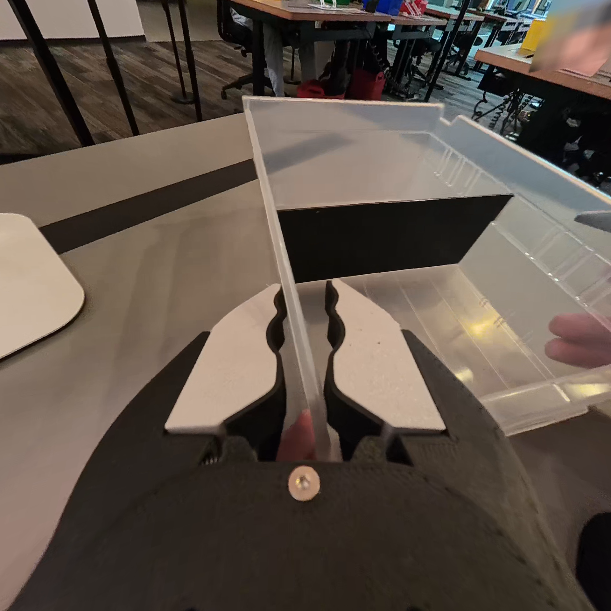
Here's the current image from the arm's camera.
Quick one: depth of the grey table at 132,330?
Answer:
About 19.4 centimetres
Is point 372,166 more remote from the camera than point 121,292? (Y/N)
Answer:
Y
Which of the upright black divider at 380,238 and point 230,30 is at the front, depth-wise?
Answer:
The upright black divider at 380,238
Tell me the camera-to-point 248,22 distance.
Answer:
About 208.4 centimetres
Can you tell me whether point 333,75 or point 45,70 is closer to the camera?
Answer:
Point 45,70
